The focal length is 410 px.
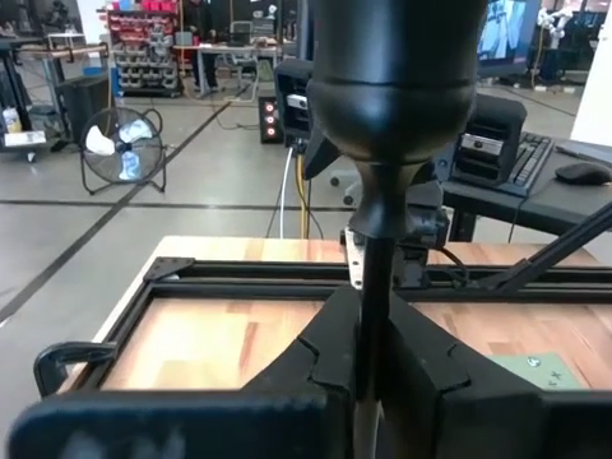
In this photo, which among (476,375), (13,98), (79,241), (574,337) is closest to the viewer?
(476,375)

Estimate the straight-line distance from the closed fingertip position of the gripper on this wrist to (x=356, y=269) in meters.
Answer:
0.516

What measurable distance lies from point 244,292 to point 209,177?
9.834 feet

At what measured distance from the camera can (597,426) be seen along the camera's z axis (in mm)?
34

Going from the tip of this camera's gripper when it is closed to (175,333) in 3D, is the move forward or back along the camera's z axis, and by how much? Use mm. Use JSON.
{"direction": "forward", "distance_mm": 416}

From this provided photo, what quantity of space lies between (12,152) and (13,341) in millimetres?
2646

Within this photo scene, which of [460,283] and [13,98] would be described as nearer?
[460,283]

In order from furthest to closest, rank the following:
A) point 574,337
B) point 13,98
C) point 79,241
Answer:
point 13,98 → point 79,241 → point 574,337

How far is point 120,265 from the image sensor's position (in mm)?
2325

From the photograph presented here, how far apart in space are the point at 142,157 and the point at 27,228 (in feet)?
3.141

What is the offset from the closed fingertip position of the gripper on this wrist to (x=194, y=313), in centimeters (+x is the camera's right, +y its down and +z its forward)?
(-16.5, 9.2, 45.2)

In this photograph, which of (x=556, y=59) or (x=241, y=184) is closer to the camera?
(x=241, y=184)

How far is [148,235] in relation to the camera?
2.625 meters

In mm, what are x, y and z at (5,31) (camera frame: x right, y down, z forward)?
(-2617, -1732, 3725)

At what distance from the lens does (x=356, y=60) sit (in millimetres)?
68

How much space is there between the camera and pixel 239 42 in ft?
15.363

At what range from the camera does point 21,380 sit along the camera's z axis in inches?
64.06

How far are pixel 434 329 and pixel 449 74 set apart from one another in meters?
0.046

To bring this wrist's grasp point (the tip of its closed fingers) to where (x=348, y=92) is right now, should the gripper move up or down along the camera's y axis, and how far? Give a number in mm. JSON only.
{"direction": "up", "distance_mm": 43}

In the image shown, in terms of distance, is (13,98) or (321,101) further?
(13,98)

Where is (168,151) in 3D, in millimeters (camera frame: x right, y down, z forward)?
(-1268, -729, 3906)

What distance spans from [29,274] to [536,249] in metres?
2.437

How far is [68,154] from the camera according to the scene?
3.913 metres

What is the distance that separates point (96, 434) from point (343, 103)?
0.058m

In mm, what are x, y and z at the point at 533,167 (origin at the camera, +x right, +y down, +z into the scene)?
(490, -133, 860)

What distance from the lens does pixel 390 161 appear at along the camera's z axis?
7.3cm

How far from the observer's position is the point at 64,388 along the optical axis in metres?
0.443
